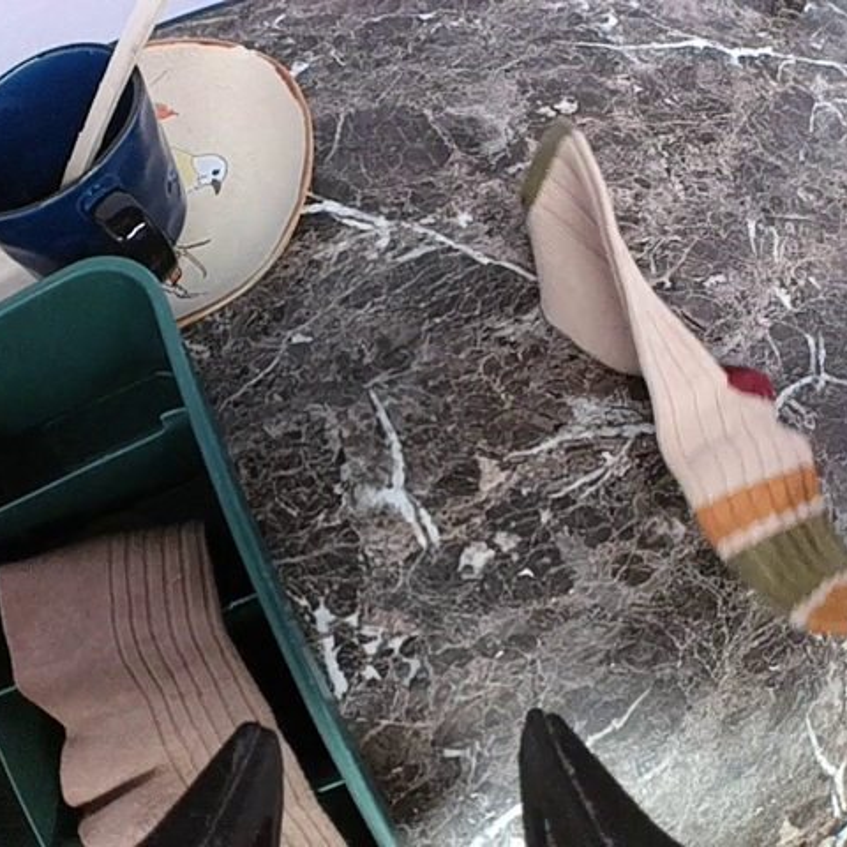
With the camera turning leftward, would whatever is at the centre of the current view leave the shot later or earlier than the sock at (745, 472)?
later
Would cropping away the left half of the photo leave the part of the green tray at (52, 422) in it?
no
If you stood in front of the camera looking at it, would the sock at (745, 472) be on your right?
no
Which of the sock at (745, 472) or the blue cup at (11, 142) sits with a smaller gap to the image's upper border?
the blue cup
To push the green tray at (52, 422) off the farther of the photo's left and right edges, which side of it do I poke, left or right?
left
With image rows numbered from the top starting at zero, is the row number of the sock at (745, 472) larger than that of the blue cup at (11, 142)?
yes
